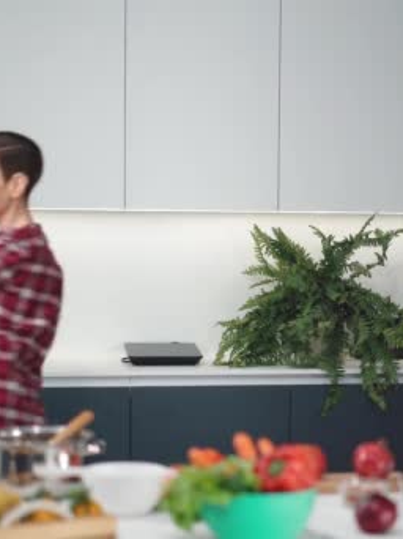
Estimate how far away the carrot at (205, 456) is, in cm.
212.5
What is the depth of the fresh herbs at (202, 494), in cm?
201.2
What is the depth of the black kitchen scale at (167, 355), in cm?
462.9
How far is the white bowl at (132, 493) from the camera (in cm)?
229.9
